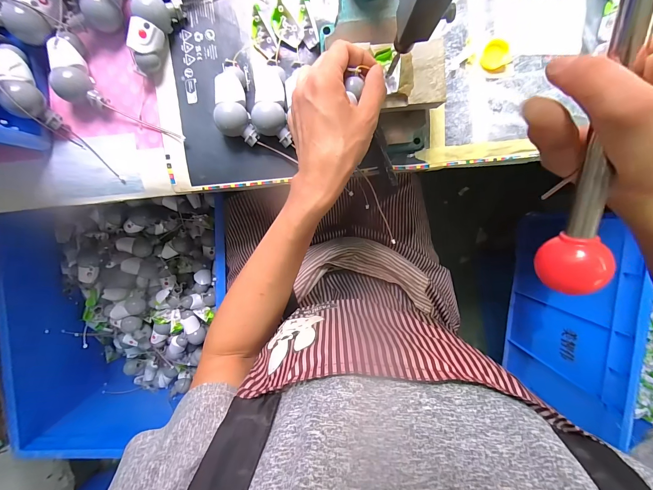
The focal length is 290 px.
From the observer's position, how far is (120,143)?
349 millimetres

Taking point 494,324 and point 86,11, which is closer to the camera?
point 86,11

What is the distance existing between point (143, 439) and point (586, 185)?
0.373m

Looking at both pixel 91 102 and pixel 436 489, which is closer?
pixel 436 489

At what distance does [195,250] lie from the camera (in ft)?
2.036

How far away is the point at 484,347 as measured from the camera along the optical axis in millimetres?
1152

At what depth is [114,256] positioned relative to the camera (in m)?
0.586

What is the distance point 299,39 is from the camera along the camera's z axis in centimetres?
33.0

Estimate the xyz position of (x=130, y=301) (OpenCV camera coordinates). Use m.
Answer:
(-0.393, 0.113, 0.590)

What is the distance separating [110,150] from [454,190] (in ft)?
3.528

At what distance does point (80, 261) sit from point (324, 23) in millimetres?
599

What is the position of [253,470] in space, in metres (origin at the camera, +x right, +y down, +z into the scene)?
(-0.041, 0.127, 0.165)

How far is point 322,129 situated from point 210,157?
0.172m

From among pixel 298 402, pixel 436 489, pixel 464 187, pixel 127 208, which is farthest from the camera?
pixel 464 187

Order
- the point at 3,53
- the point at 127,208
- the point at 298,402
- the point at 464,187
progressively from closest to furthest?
the point at 298,402 < the point at 3,53 < the point at 127,208 < the point at 464,187

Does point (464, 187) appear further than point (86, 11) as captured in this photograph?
Yes

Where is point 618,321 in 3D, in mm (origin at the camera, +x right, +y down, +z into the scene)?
(527, 137, 529)

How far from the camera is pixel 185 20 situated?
333 mm

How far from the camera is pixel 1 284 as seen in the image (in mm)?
526

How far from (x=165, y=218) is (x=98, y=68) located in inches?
11.38

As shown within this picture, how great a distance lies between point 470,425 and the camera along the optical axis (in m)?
0.185

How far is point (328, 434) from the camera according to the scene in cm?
17.0

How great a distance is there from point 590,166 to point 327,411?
19.9 centimetres
